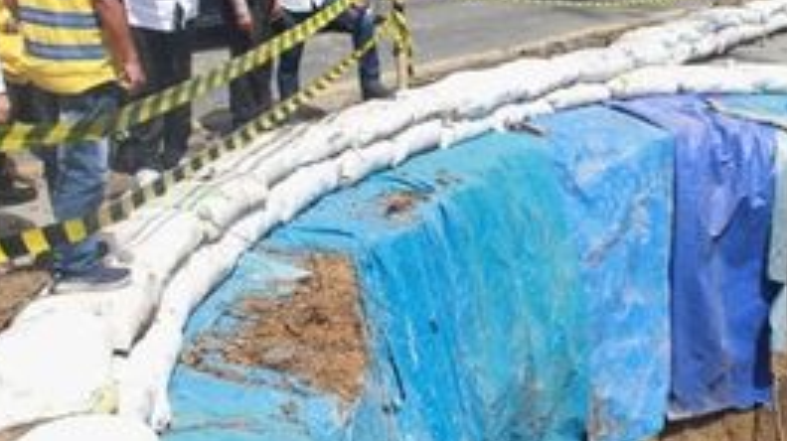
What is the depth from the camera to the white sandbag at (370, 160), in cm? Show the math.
Edges: (339, 173), (394, 149)
Real size across the view ≈ 27.1 cm
Size in the image = sqrt((394 - 339)^2 + (173 - 149)^2) = 60 px
Focal length ≈ 1340 px
Depth = focal length * real size / size in the image = 1340 * 27.1 / 60 = 605.2 cm
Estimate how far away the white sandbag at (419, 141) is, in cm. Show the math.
Edges: (395, 147), (444, 128)
Real size across the view ≈ 25.3 cm
Size in the image = sqrt((444 - 395)^2 + (147 - 128)^2) = 53 px
Depth = focal length * real size / size in the image = 1340 * 25.3 / 53 = 639.7 cm
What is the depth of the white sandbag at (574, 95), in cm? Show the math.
Edges: (547, 101), (609, 90)
Real size across the view ≈ 36.8 cm
Size in the image = sqrt((609 - 547)^2 + (101 - 90)^2) = 63 px
Depth = focal length * real size / size in the image = 1340 * 36.8 / 63 = 782.7 cm
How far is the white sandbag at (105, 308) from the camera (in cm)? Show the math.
Edges: (31, 306), (156, 306)
Real size across the view ≈ 37.1 cm
Size in the image = 156 - 31 = 125 px
Depth = focal length * real size / size in the image = 1340 * 37.1 / 125 = 397.7 cm
